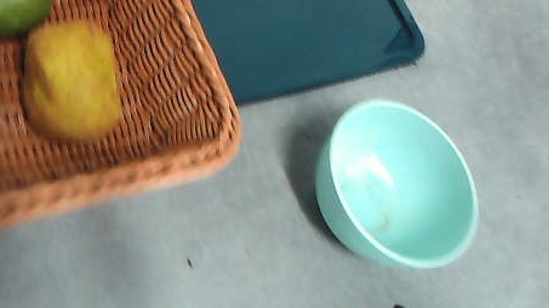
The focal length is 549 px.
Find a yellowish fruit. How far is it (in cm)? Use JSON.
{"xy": [73, 77], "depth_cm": 30.7}
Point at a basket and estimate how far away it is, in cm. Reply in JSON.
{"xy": [192, 130], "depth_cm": 34.6}
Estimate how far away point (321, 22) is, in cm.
48.1
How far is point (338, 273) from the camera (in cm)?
39.8
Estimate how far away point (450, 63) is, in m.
0.529
